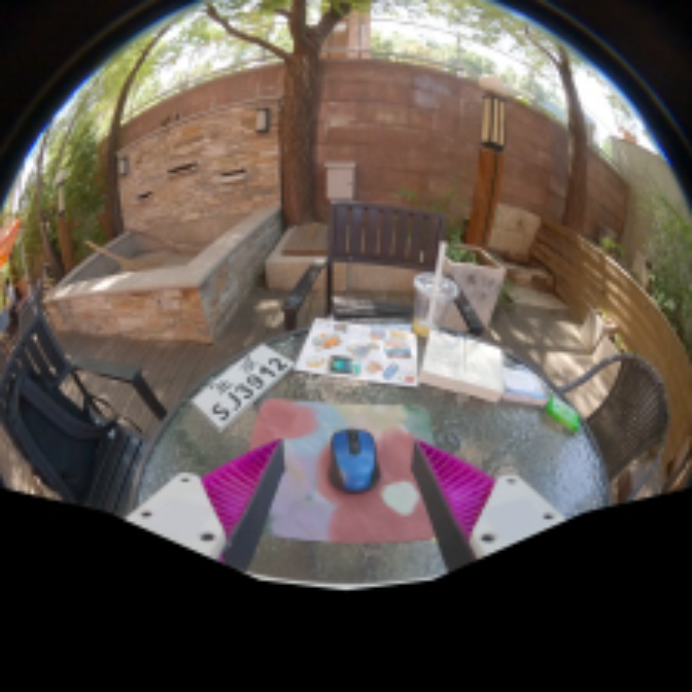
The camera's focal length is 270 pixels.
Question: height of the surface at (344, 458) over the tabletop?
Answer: 3.4 cm

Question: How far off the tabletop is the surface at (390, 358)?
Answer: 0.0 cm

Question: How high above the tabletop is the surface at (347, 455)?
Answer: 3.3 cm

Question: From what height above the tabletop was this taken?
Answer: 33.3 cm

